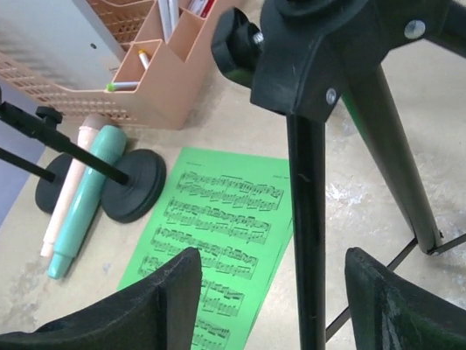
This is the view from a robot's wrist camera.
Input: If a flashlight at the green page at 222,209 were aimed straight at the tripod leg at 369,101, which way across the photo would its beam point, left or right?
Output: right
Input: If the wrist camera were remounted upside down, on which side of the gripper would the green page at 222,209 show up in its photos, left or right?
Output: right
Input: In a camera frame with z pointing forward, is the z-offset from the green page at 222,209 to the tripod leg at 369,101 negative or positive?
Output: negative
Input: If you crop this photo from the bottom edge upward, is the tripod leg at 369,101 the last of the two to be cut away, compared with the green page at 222,209?
Output: yes
